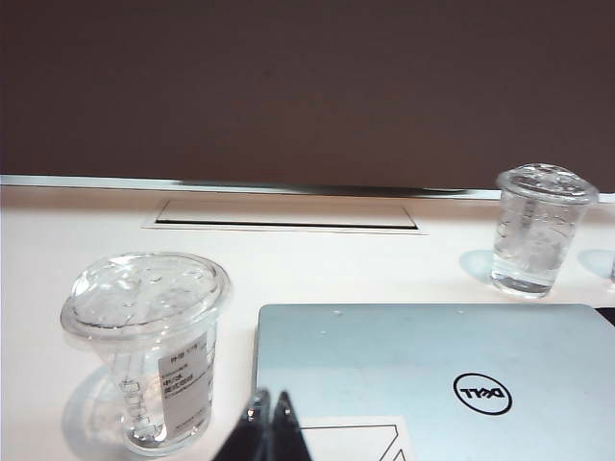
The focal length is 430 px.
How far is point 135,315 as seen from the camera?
0.235 m

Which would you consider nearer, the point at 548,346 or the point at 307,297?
the point at 548,346

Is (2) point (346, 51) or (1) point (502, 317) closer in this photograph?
(1) point (502, 317)

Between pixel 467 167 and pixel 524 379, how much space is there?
1.560 ft

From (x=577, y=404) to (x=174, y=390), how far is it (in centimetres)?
27.6

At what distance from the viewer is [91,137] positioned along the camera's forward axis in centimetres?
67.4

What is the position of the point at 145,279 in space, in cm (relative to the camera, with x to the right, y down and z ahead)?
(-10.2, 2.9, 26.1)

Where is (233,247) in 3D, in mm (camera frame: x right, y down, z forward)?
(-103, 20, 550)

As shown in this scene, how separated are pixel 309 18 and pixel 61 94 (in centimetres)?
37.8

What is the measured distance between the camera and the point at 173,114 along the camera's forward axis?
0.666m

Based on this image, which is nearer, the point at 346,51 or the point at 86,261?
the point at 86,261

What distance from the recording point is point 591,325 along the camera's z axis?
1.324ft

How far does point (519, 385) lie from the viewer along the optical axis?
1.066ft

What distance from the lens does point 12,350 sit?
1.170ft

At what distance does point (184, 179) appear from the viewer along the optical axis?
716 mm

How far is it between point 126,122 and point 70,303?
497mm

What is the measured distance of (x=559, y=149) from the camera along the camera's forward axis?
73.5 cm
